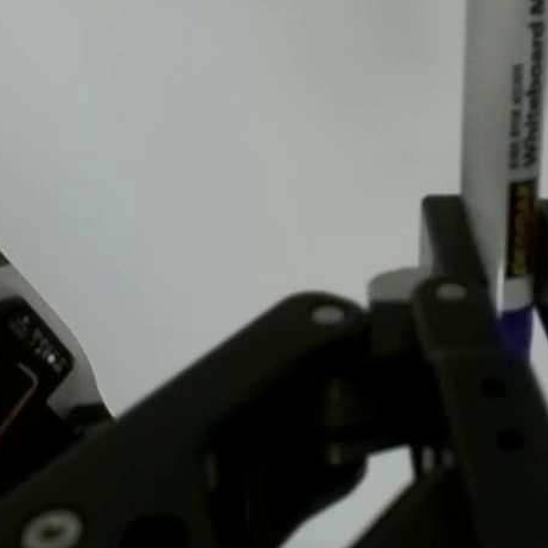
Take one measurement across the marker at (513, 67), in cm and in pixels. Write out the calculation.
Physical span ≈ 1.4 cm
Edge pixels: (465, 65), (544, 69)
Span in pixels = √((544 - 465)² + (69 - 65)²) = 79 px
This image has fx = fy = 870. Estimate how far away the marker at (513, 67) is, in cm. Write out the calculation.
Distance from the camera = focal length × physical span / span in pixels = 870 × 1.4 / 79 = 15.4 cm
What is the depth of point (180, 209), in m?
0.467
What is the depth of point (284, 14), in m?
0.378
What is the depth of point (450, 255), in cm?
14.6
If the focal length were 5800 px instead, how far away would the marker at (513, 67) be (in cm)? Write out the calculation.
Distance from the camera = focal length × physical span / span in pixels = 5800 × 1.4 / 79 = 102.8 cm
